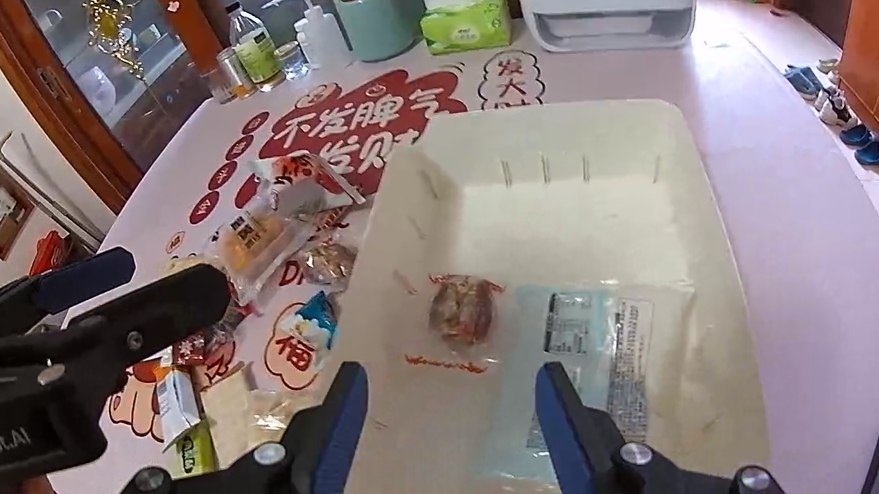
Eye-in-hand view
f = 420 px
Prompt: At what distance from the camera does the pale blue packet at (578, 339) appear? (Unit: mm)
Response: About 265 mm.

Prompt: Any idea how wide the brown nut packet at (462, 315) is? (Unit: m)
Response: About 0.046 m.

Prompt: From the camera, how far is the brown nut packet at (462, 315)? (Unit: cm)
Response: About 30.1 cm.

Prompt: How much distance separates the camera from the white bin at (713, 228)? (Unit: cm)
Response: About 23.5 cm.

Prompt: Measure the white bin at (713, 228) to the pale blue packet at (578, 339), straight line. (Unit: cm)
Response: About 11.6 cm.

